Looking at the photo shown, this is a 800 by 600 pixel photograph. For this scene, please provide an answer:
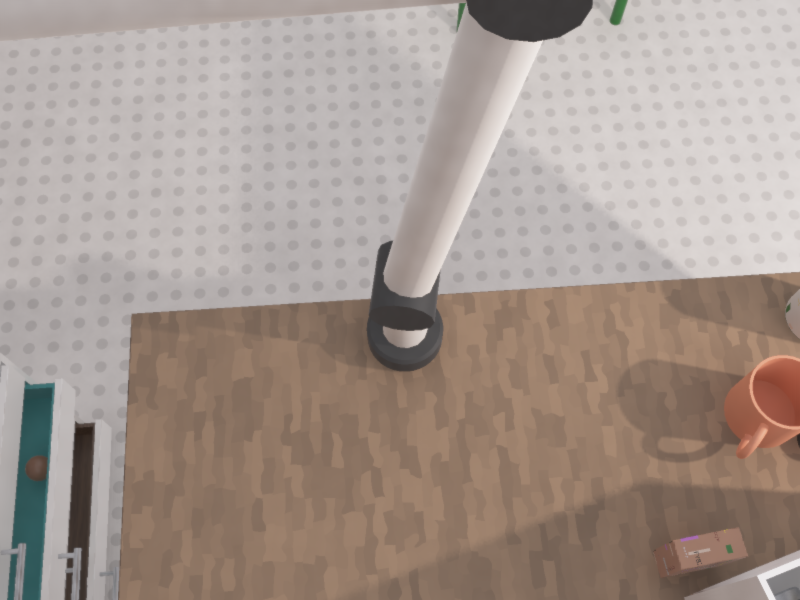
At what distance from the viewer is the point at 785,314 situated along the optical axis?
111.5 centimetres

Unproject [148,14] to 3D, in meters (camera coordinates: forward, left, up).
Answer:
(0.564, 0.154, 0.175)

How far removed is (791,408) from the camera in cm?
107.1

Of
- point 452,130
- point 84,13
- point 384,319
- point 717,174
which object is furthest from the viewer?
point 717,174

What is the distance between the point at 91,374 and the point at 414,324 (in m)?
1.164

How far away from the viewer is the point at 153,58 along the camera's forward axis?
222.1 centimetres

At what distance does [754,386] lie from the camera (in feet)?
3.549

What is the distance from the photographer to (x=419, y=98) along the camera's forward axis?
2178 millimetres

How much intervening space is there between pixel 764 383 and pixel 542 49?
135.2cm

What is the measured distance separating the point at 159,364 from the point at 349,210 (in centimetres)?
102.1

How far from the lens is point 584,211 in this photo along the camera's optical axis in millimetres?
2062

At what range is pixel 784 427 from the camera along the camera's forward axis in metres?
0.980

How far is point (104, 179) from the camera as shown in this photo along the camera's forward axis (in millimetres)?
2092

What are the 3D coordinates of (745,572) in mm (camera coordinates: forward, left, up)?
(999, -376, -297)

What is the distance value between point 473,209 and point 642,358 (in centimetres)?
101.0

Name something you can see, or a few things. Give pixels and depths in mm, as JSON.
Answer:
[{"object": "mug", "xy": [772, 400], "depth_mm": 1075}]

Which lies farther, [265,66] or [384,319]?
[265,66]

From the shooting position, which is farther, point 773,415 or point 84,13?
point 773,415
